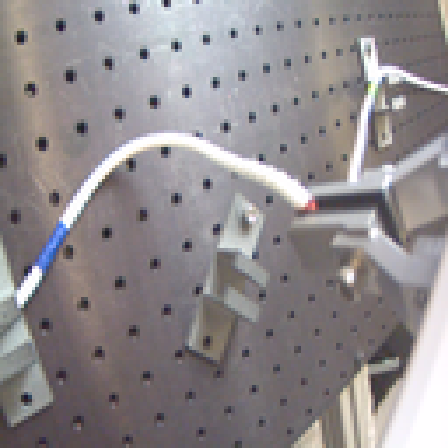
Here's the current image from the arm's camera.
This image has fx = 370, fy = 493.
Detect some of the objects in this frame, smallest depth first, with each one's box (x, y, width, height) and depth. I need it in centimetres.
1. gray metal bracket: [0, 242, 52, 185], 18.0 cm
2. gray metal bracket: [186, 196, 84, 168], 23.0 cm
3. gray metal bracket: [357, 38, 49, 112], 36.0 cm

